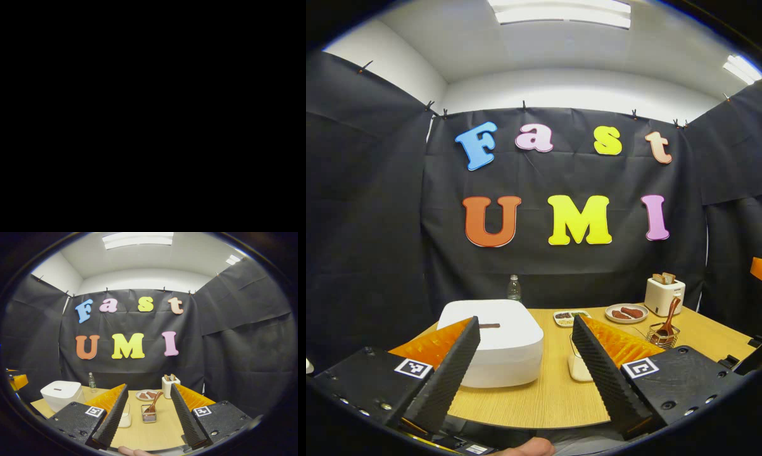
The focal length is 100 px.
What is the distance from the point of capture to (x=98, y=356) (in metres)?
0.994

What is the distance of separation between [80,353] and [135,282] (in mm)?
1404

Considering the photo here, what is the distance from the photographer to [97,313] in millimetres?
1037

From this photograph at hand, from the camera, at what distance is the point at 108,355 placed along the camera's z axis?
1.028m

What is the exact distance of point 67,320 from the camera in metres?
0.908

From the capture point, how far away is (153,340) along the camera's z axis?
112.4cm

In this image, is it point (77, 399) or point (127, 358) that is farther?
point (127, 358)

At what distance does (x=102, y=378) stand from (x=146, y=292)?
4.526ft

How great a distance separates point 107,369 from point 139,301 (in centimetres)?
104.5

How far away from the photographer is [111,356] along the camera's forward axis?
3.399 ft

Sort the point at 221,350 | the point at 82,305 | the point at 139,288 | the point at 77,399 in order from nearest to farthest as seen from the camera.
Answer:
the point at 77,399, the point at 221,350, the point at 82,305, the point at 139,288

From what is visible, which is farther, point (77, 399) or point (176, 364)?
point (176, 364)

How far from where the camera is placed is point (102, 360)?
1000mm

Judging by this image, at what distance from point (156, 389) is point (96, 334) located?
38.94 inches

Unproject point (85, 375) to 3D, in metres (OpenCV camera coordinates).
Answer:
(-0.731, 0.409, 0.908)

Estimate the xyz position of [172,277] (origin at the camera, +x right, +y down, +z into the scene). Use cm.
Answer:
(46.6, -149.2, 148.9)

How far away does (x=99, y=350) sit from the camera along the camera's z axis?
1.002m

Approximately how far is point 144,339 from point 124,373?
1.638 ft

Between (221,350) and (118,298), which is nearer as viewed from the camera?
(221,350)

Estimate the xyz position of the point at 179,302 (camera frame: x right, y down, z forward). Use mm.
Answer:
(436, -673, 1255)

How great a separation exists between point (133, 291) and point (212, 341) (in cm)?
126.4

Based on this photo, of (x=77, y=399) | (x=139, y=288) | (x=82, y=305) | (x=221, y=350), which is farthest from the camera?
(x=139, y=288)

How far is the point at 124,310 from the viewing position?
114.4cm
